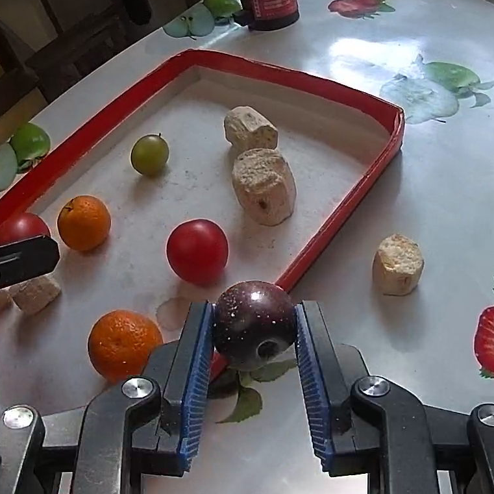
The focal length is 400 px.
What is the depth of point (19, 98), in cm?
149.9
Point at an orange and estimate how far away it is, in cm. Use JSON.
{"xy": [123, 337], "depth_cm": 16.5}
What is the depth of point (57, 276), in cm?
23.5
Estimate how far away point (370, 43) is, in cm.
32.6
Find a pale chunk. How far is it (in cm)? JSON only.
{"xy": [264, 182], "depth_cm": 20.8}
